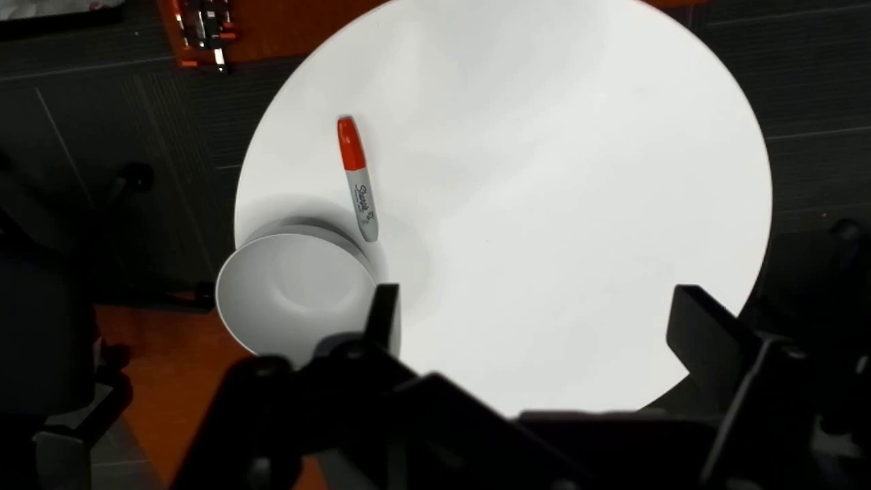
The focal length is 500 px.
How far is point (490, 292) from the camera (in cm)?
60.5
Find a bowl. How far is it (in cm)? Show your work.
Pixel: (293, 279)
Opposite edges: (261, 237), (322, 338)
Apparent span = √((322 − 261)² + (338 − 237)²) = 118 px
True span ≈ 14.0 cm
Depth = focal length × true span / apparent span = 500 × 14.0 / 118 = 59.3 cm
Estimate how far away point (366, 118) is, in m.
0.500
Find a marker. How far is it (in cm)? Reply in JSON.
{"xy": [358, 177], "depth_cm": 51.8}
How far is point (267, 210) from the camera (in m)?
0.549
